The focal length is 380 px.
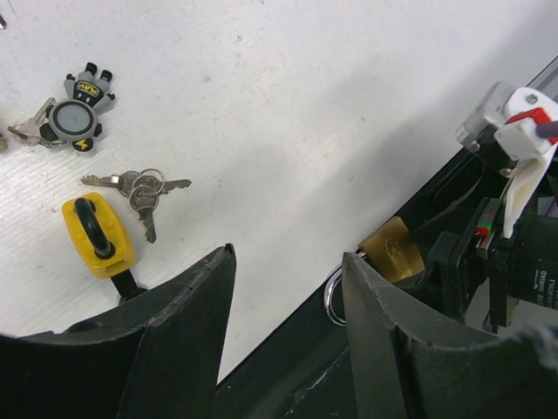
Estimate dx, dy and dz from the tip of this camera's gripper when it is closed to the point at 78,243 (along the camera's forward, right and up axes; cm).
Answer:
(7.2, -11.8, -0.1)

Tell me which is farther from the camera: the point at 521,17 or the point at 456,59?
the point at 521,17

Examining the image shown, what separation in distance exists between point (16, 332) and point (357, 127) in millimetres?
301

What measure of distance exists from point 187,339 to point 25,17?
25.4 cm

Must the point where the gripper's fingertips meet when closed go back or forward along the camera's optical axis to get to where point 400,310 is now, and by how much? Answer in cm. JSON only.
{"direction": "back", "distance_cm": 6.5}

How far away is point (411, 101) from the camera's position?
14.60 inches

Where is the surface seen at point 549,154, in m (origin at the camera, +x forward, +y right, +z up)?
(0.182, 0.137, 0.028)

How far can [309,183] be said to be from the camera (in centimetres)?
32.6

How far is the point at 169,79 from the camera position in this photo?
10.98 inches

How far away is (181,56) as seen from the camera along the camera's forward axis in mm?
282

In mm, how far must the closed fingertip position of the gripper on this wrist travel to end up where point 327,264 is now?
191

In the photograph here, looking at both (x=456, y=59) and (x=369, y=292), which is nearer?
(x=369, y=292)

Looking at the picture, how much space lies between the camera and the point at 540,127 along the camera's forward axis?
0.175 metres

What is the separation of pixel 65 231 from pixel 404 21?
13.79 inches

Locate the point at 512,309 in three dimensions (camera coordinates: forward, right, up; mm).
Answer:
(237, 153, -66)

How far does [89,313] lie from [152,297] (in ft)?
0.643

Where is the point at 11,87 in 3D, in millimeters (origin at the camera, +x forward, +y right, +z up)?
(242, -165, 75)

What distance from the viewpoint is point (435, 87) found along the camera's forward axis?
38.3cm

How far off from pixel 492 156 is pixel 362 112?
0.169 m

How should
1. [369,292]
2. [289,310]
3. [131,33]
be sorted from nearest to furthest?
[369,292]
[131,33]
[289,310]

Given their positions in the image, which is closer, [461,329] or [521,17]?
[461,329]

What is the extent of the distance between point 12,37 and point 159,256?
0.165 meters

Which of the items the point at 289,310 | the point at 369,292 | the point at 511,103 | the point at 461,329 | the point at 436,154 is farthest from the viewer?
the point at 436,154

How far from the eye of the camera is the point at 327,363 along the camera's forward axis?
333 mm

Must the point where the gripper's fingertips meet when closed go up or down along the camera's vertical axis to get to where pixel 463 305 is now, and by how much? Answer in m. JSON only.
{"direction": "down", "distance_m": 0.038}

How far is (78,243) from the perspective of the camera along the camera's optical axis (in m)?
0.221

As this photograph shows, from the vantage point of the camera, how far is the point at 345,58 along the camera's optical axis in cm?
33.9
